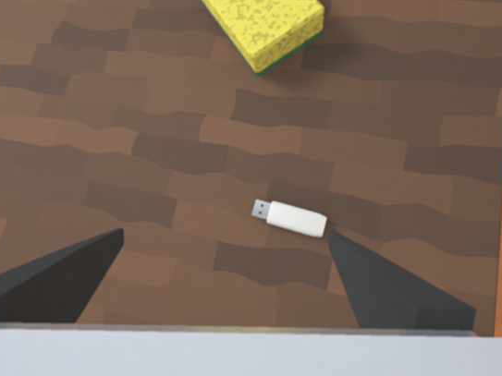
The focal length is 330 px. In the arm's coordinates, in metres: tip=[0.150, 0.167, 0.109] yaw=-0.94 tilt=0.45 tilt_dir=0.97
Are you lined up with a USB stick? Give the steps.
USB stick: pixel (290, 217)
Going straight down, the gripper lands at: (252, 240)
Gap right in the picture ≈ 0.028 m
Gap up in the picture ≈ 0.016 m
Picture right, in the arm's axes = (cos(yaw), sin(yaw)) = (cos(-0.94), sin(-0.94)) = (0.590, -0.808)
Picture up, in the arm's axes = (-sin(yaw), cos(yaw)) = (0.808, 0.590)
Move = gap right * picture right + gap up * picture up = 0.028 * (0.590, -0.808) + 0.016 * (0.808, 0.590) = (0.029, -0.013) m
Goal = tip + move = (0.150, 0.167) + (0.029, -0.013) = (0.179, 0.154) m
Length of the move = sqrt(0.029^2 + (-0.013)^2) = 0.032 m
Lined up (within 0.02 m)? 0.032 >= 0.02, so no
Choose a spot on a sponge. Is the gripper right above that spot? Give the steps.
Sponge: pixel (259, 6)
Going straight down, the gripper lands at: (252, 240)
Gap right in the picture ≈ 0.009 m
Gap up in the picture ≈ 0.169 m
Picture right, in the arm's axes = (cos(yaw), sin(yaw)) = (cos(-0.94), sin(-0.94)) = (0.590, -0.808)
Picture up, in the arm's axes = (-sin(yaw), cos(yaw)) = (0.808, 0.590)
Move = gap right * picture right + gap up * picture up = 0.009 * (0.590, -0.808) + 0.169 * (0.808, 0.590) = (0.142, 0.092) m
Goal = tip + move = (0.150, 0.167) + (0.142, 0.092) = (0.292, 0.259) m
Length of the move = sqrt(0.142^2 + 0.092^2) = 0.169 m
Lined up (within 0.02 m)? 0.169 >= 0.02, so no
